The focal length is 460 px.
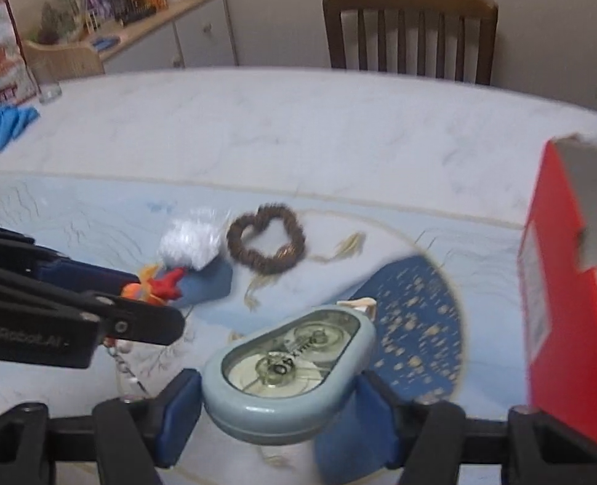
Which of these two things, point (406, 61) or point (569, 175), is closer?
point (569, 175)

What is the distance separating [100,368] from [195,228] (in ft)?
0.46

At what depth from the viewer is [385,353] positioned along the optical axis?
295mm

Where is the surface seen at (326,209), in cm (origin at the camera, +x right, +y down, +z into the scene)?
(2.5, -3.0, 41.4)

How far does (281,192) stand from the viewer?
44.0 centimetres

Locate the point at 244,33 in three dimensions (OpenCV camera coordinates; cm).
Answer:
(-16.6, -66.1, 133.3)

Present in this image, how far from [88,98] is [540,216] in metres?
0.74

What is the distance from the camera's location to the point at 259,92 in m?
0.63

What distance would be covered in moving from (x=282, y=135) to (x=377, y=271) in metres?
0.24

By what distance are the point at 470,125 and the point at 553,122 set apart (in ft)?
0.40

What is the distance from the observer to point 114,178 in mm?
502

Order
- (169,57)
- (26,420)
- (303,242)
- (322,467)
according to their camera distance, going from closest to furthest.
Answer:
(26,420) < (322,467) < (303,242) < (169,57)

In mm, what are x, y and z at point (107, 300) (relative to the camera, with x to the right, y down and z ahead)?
(-71, 21, 159)

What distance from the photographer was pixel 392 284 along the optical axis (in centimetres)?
34.1

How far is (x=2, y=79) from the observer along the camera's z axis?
738 mm

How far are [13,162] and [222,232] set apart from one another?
16.73 inches

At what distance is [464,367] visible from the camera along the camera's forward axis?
0.28m

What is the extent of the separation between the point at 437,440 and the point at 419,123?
0.49 m

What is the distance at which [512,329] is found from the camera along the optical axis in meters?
0.30

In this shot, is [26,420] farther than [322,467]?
No

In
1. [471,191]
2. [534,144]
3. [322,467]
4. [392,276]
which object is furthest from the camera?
[534,144]

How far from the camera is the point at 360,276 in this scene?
13.77 inches

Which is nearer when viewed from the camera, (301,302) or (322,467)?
(322,467)
